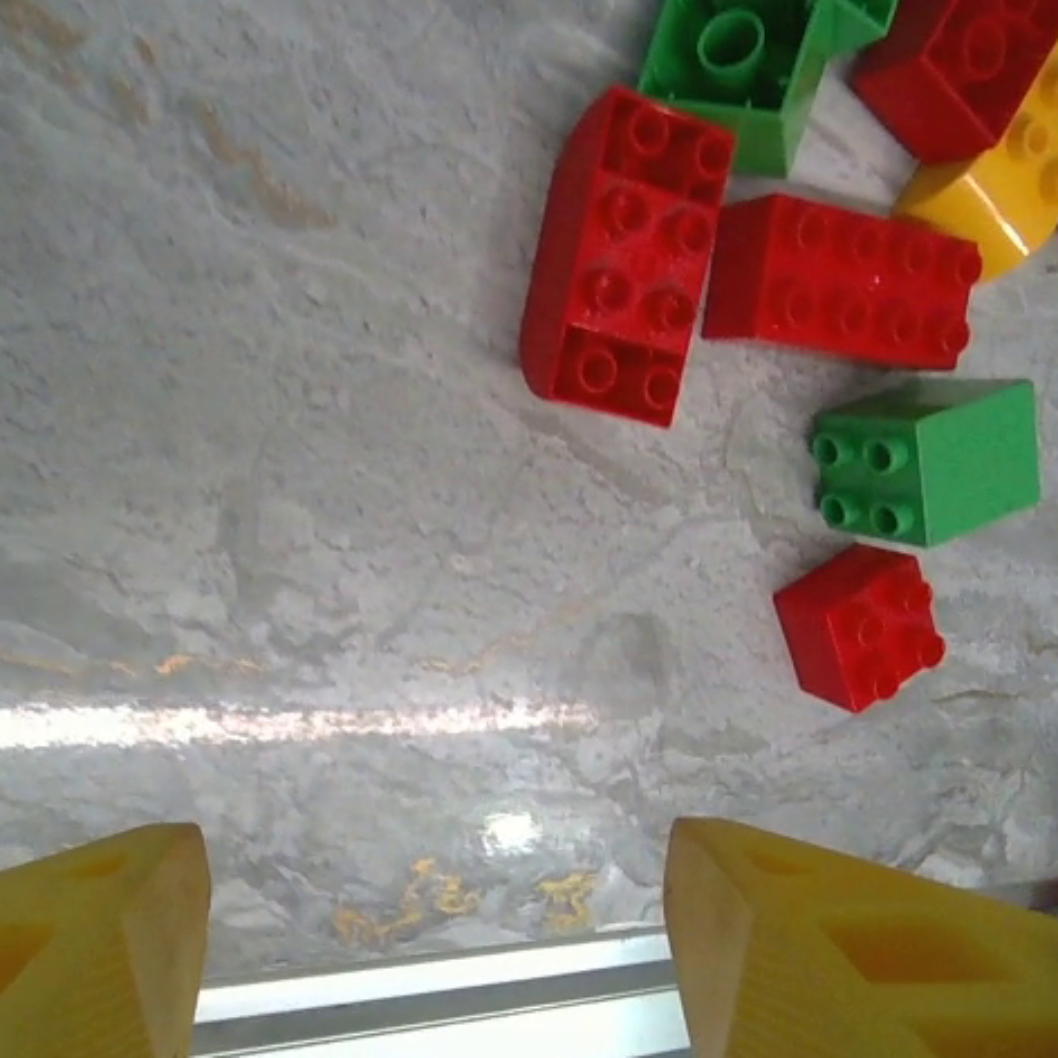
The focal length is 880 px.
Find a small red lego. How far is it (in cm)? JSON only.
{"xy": [859, 630], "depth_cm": 21.5}
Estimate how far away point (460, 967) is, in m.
0.22
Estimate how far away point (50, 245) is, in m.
0.16
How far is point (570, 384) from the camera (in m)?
0.18
